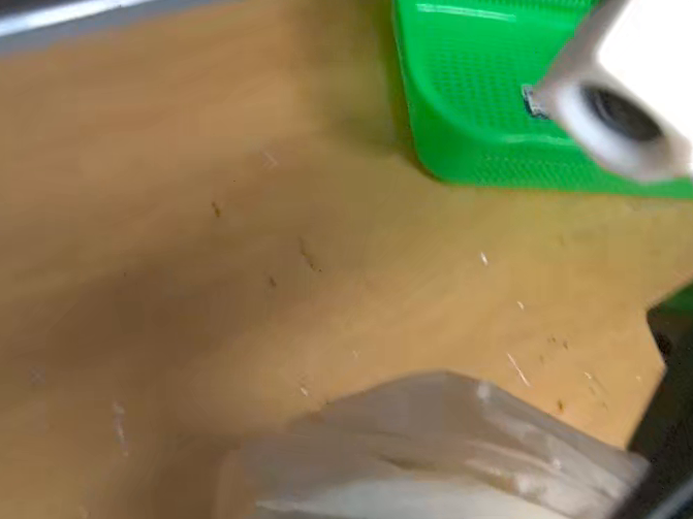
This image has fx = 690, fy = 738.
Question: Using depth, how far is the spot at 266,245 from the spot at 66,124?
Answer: approx. 16.9 cm

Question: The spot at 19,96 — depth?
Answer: approx. 52.1 cm

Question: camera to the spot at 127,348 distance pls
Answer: approx. 44.5 cm

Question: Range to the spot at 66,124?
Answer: approx. 51.9 cm

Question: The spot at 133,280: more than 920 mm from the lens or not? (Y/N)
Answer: N

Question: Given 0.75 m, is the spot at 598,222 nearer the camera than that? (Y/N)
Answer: Y

